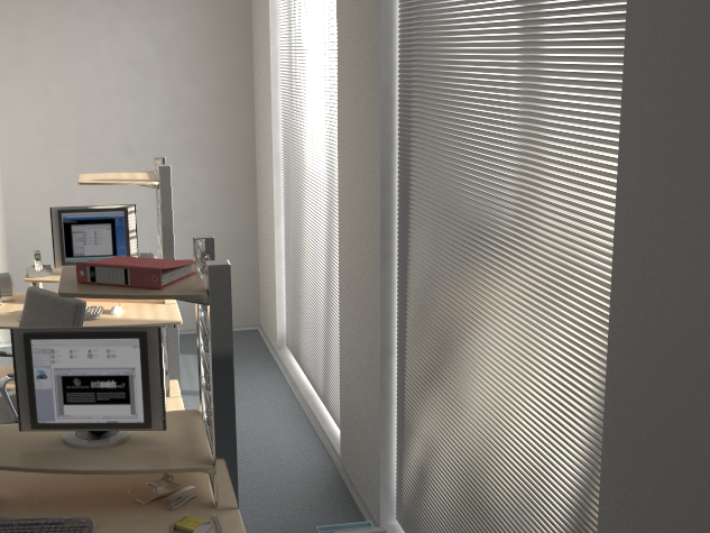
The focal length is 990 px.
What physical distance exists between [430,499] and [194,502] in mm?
1151

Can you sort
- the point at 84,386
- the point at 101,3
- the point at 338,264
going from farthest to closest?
the point at 101,3 → the point at 338,264 → the point at 84,386

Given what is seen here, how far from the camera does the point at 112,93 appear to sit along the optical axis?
7387 mm

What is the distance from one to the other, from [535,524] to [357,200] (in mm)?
2039

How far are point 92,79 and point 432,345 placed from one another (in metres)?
4.42

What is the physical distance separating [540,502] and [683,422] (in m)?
0.99

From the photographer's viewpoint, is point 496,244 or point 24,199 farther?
point 24,199

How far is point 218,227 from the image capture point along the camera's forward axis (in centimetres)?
780

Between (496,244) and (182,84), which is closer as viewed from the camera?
(496,244)

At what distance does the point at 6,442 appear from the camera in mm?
3413

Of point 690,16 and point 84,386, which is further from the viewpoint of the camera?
point 84,386

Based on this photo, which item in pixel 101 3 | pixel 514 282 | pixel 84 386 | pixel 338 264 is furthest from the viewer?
pixel 101 3

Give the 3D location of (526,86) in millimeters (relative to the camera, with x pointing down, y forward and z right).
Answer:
(-522, 2957, 496)

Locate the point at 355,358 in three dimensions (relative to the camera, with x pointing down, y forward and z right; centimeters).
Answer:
(46, 493, 0)

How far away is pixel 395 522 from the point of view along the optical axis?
465cm

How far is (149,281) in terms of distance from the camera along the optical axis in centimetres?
317

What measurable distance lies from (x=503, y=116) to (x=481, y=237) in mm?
434

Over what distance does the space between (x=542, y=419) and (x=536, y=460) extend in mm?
144

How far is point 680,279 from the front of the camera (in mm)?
2112

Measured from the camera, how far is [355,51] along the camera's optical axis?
15.0 ft

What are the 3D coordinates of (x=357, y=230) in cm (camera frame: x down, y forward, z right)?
(-17, 474, 1)

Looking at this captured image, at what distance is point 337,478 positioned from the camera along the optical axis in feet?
17.2

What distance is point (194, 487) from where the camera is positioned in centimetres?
336
